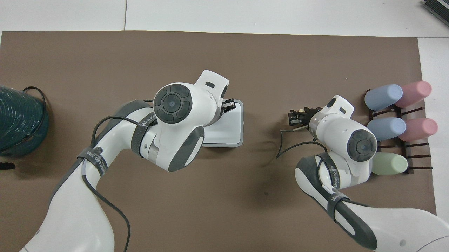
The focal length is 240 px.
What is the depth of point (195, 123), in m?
0.452
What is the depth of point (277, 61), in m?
0.923
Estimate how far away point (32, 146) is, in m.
0.829
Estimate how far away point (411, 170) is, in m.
0.848
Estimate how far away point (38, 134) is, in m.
0.813
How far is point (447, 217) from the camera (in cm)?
84.5
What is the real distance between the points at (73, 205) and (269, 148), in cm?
64.6
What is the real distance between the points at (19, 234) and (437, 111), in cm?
154.3
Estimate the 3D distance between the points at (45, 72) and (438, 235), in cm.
120.1
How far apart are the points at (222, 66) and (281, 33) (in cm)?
26.5
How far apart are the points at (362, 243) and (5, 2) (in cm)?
142.2
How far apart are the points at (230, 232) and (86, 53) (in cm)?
85.7
